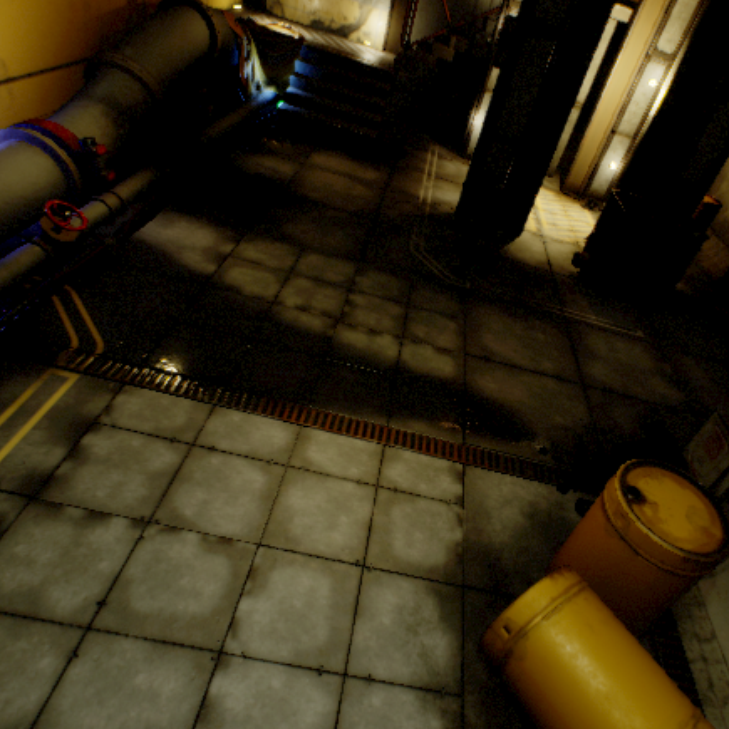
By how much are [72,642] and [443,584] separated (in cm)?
229

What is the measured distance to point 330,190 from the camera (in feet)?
30.1

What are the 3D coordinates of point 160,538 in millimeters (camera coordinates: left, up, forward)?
(1343, -1182, 3751)

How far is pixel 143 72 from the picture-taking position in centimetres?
754

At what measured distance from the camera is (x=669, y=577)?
3.01 metres

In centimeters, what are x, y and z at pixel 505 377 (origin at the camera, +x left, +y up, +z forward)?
(-164, -16, 599)

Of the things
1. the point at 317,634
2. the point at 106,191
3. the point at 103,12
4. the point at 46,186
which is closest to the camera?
the point at 317,634

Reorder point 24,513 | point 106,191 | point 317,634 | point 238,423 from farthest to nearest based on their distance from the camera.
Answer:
point 106,191
point 238,423
point 24,513
point 317,634

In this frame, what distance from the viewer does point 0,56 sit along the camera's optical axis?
22.7 feet

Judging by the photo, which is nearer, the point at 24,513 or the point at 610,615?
the point at 610,615

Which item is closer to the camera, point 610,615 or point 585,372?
point 610,615

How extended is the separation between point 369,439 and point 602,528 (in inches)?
85.1

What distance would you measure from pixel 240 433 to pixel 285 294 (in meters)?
2.28

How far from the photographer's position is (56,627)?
10.6 feet

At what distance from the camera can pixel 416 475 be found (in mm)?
4595

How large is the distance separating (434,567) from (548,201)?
9.76 meters

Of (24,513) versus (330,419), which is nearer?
(24,513)

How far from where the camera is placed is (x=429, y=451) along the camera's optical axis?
4824mm

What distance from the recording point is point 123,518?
12.5ft

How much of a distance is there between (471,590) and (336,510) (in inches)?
46.8

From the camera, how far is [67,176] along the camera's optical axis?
636 centimetres

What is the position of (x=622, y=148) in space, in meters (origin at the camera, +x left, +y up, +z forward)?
(-5.89, 4.88, 11.74)

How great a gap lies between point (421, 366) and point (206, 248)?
3044mm
